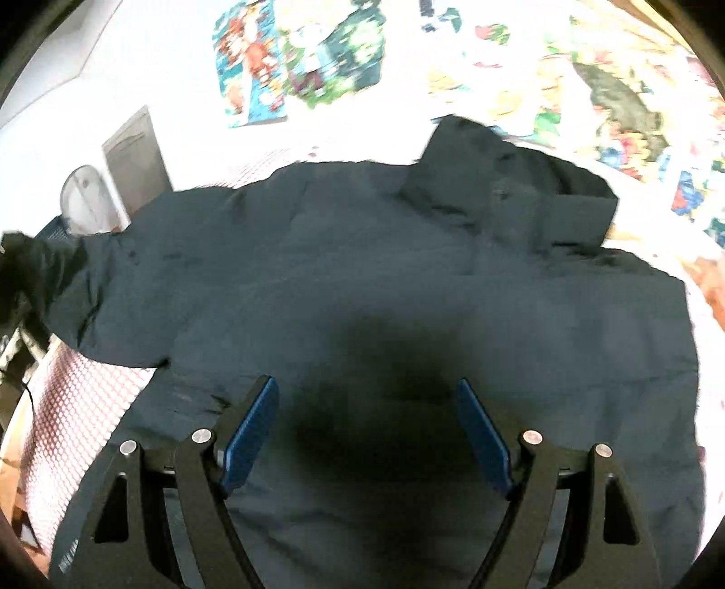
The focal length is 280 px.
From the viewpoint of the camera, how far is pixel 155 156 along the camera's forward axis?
816 millimetres

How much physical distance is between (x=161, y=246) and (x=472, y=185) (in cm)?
33.2

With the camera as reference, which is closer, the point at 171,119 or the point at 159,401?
the point at 159,401

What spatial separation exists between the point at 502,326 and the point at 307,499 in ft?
0.64

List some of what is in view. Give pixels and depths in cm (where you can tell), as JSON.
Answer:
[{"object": "poster wall", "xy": [299, 59]}, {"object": "pink checked bedspread", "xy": [68, 399]}, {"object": "jacket", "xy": [408, 281], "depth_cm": 23.5}]

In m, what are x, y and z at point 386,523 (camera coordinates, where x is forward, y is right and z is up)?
(0.129, 0.013, -0.130)

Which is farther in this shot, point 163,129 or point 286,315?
point 163,129

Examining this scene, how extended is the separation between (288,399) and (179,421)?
9.6 cm

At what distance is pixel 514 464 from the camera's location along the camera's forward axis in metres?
0.06

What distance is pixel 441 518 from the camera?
0.13 metres

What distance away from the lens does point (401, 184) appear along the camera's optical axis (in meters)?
0.28

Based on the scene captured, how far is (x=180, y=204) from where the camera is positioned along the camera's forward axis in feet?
0.81

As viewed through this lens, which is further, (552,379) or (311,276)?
(311,276)

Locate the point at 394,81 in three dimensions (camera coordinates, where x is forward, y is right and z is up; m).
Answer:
(0.398, 0.055, 0.420)

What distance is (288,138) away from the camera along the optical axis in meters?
0.58

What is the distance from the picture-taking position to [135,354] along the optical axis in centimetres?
20.0

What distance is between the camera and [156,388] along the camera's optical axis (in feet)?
0.61

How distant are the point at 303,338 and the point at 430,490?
14.0 centimetres
